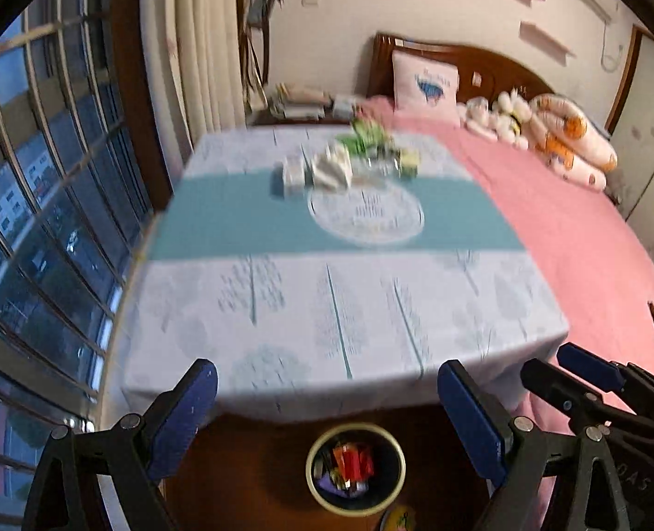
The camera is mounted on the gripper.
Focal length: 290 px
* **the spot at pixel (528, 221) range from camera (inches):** 31.0
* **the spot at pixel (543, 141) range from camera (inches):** 50.1
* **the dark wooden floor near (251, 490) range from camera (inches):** 25.7
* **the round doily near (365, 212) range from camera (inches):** 18.6
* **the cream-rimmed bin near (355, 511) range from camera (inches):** 18.4
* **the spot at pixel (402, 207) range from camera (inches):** 19.3
